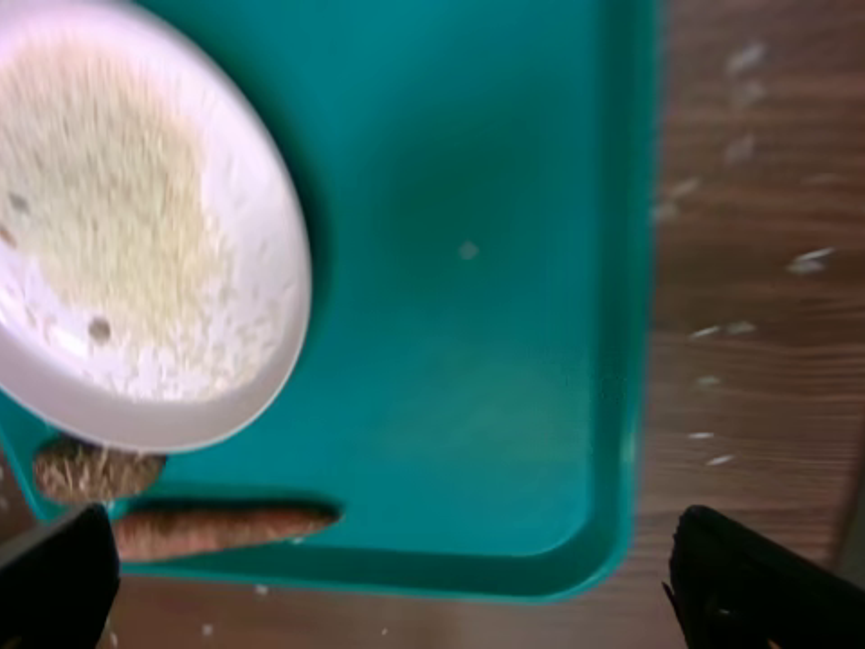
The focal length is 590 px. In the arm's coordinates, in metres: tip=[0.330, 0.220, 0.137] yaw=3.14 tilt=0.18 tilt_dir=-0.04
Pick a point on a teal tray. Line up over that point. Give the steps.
Teal tray: pixel (458, 109)
Where the gripper would land: (459, 260)
Offset right in the image ≈ -0.003 m
Offset up in the image ≈ 0.055 m
Image right, in the arm's axes = (cos(yaw), sin(yaw)) = (cos(3.14), sin(3.14)) = (-1.000, 0.002)
Image up, in the arm's axes = (-sin(yaw), cos(yaw)) = (-0.002, -1.000)
Move = offset right × image right + offset up × image up = -0.003 × (-1.000, 0.002) + 0.055 × (-0.002, -1.000) = (0.003, -0.055) m
New position = tip + move = (0.330, 0.220) + (0.003, -0.055) = (0.333, 0.165) m
Distance to move = √(0.003² + (-0.055)²) = 0.055 m
Already lined up (within 0.02 m)? 0.055 ≥ 0.02, so no
